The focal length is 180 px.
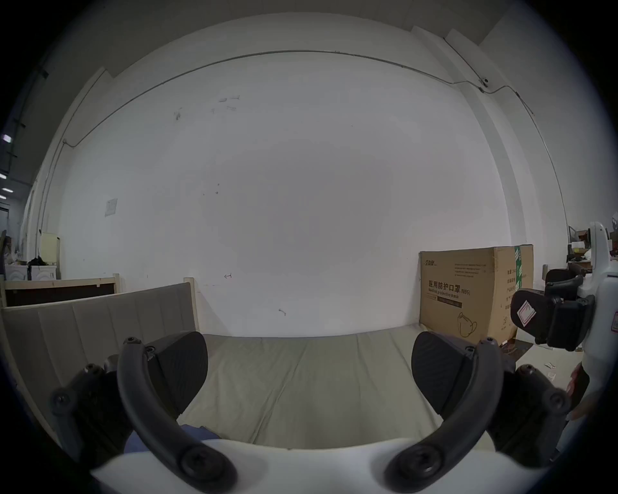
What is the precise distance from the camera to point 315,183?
110.6 centimetres

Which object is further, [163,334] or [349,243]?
[349,243]

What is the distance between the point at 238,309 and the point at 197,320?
322 mm

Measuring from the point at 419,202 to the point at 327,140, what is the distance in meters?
0.78

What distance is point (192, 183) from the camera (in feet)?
3.55

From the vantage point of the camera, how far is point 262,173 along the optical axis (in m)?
1.10

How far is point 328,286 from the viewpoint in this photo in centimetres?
107.3

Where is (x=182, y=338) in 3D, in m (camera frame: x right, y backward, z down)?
(-0.057, -0.063, 0.041)

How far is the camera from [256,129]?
111.9 centimetres

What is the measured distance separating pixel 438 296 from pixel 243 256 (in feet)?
3.97

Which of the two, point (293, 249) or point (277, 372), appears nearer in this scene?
point (277, 372)

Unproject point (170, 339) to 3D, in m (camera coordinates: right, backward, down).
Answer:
(-0.061, -0.059, 0.041)

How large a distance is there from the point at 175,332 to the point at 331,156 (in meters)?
1.42

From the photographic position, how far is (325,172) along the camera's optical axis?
1.11 m

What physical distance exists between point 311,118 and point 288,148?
0.32m

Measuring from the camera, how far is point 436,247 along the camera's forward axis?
1110 mm

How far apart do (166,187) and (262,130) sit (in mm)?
850

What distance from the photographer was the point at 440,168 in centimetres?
114.1

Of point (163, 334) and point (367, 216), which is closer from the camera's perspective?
point (163, 334)

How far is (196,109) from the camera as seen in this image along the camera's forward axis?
3.681 ft

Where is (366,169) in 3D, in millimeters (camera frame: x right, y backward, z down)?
(385, -1122, -529)
